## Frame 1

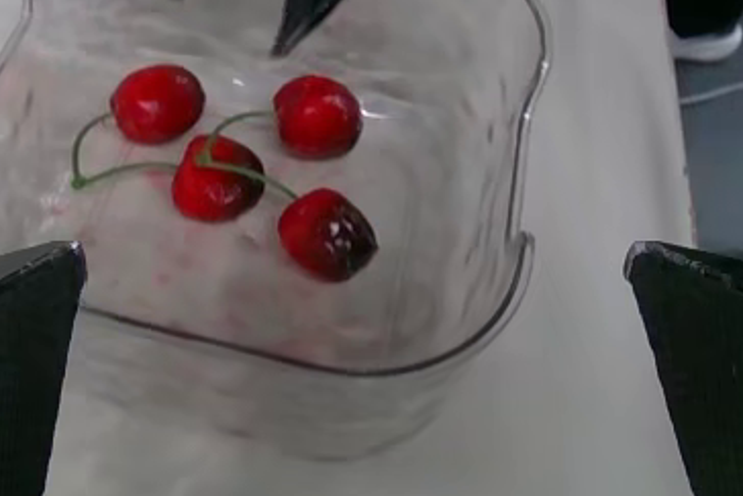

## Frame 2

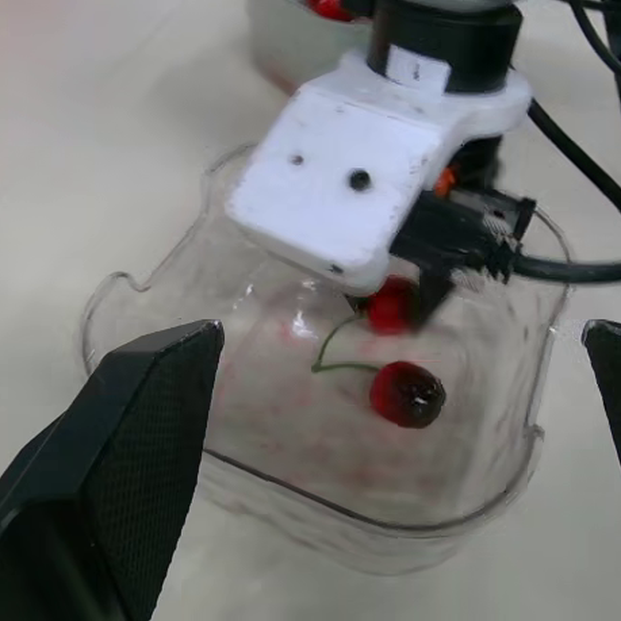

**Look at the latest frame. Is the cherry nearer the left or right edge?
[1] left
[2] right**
2

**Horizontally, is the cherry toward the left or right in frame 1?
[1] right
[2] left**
2

